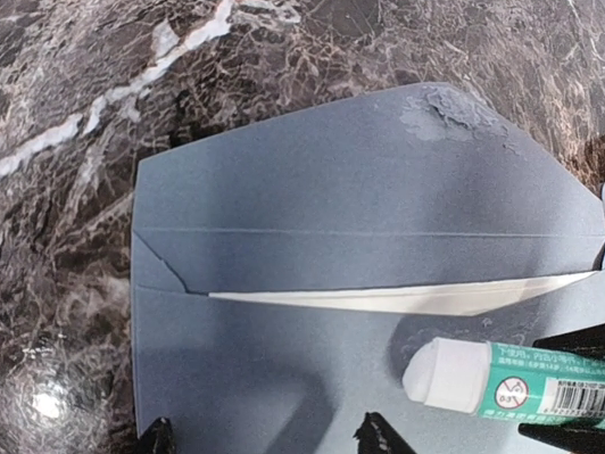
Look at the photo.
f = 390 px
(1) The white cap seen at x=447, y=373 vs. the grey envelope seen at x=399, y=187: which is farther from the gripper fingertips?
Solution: The grey envelope
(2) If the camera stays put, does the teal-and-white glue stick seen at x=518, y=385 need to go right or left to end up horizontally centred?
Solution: Left
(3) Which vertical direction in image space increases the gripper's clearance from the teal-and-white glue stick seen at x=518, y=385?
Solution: Down
